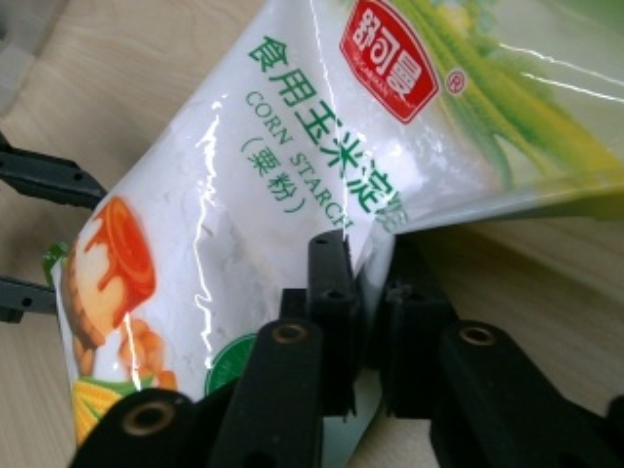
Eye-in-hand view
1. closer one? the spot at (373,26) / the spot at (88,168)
The spot at (373,26)
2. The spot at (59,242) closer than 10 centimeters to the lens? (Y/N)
N
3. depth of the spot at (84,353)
Approx. 9.8 centimeters
